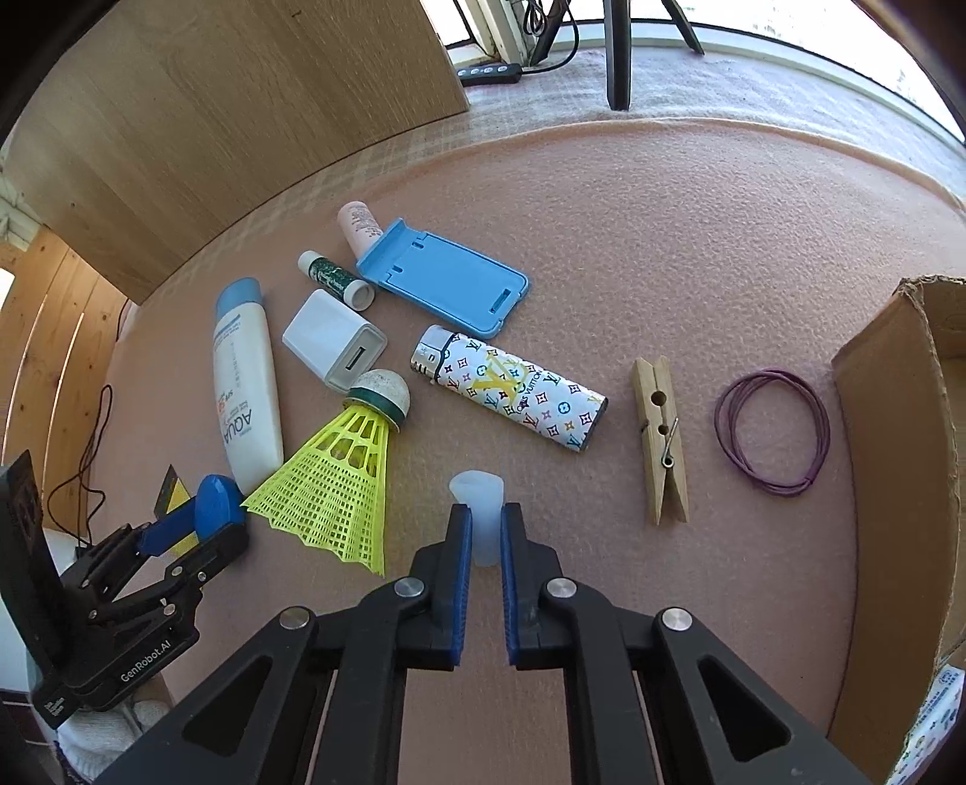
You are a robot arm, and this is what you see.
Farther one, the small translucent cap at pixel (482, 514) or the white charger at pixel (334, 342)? the white charger
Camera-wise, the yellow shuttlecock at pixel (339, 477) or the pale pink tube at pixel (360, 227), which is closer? the yellow shuttlecock
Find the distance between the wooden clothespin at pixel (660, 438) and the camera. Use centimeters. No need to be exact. roughly 12 cm
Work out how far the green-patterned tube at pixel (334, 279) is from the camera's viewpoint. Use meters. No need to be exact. roughly 0.18 m
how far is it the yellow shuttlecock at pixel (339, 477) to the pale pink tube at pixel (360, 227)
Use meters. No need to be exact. roughly 0.14 m
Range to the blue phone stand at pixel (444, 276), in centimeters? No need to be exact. roughly 16 cm
